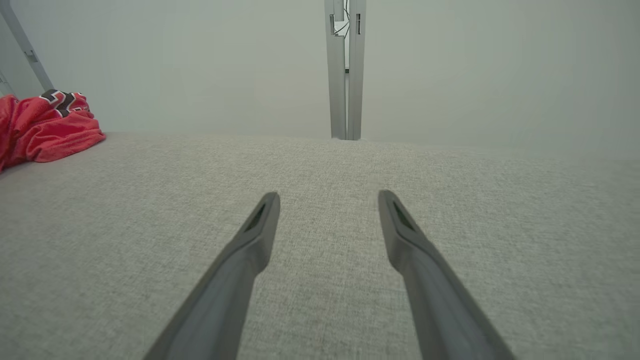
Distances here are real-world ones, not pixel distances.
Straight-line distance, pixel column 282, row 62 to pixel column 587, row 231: 57.0 centimeters.
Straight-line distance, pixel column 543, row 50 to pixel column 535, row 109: 10.8 centimeters.
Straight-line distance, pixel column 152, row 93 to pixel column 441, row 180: 80.8 centimeters.
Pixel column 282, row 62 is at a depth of 56.2 centimeters.
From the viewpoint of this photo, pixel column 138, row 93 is 71.7 centimeters away.
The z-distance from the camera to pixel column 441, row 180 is 21.0 centimeters.
